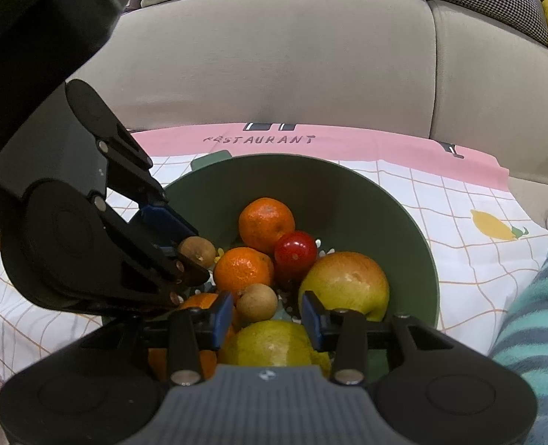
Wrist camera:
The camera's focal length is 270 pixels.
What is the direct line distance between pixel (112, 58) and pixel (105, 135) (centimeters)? 51.9 cm.
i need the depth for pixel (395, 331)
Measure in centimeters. 7.8 cm.
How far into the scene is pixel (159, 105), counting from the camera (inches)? 18.8 in.
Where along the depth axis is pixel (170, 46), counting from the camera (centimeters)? 42.5 cm.
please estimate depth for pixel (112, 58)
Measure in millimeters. 454 mm.
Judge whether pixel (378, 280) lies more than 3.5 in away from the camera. Yes.
